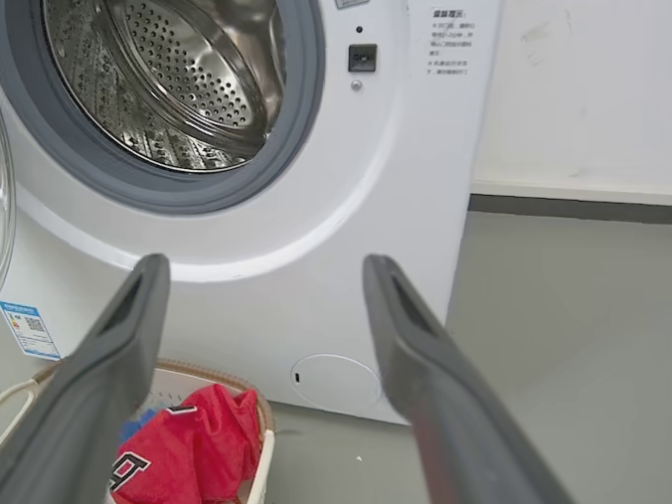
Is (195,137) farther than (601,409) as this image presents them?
Yes

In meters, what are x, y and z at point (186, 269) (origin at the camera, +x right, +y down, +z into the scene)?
(-0.178, 0.020, 0.561)

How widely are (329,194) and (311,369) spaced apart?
0.25 meters

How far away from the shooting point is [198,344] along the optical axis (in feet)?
2.05

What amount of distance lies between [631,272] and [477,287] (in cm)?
28.1

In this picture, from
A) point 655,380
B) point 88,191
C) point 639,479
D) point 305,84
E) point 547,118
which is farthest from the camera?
point 547,118

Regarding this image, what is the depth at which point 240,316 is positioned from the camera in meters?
0.58

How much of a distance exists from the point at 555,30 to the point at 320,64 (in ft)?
2.17

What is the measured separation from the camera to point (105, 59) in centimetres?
75.1

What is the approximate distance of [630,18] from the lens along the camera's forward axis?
88.2cm

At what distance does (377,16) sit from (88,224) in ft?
1.30

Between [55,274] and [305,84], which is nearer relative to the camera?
[305,84]

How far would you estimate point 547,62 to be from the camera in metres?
0.94

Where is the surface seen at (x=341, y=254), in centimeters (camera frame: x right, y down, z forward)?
(0.4, 0.2, 50.5)

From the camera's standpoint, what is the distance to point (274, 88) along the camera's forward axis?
80.8cm

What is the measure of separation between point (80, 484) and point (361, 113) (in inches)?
16.02

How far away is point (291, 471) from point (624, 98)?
0.87 m

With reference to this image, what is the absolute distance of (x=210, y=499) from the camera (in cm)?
49.6

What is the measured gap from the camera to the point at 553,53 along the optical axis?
3.038ft

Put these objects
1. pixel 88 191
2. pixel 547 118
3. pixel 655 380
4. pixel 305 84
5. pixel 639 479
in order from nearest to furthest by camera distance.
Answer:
1. pixel 305 84
2. pixel 88 191
3. pixel 639 479
4. pixel 655 380
5. pixel 547 118

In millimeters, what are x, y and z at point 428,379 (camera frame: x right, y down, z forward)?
(15, 21, 84)

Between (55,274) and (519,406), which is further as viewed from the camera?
(519,406)

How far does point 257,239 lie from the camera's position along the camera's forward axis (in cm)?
52.9
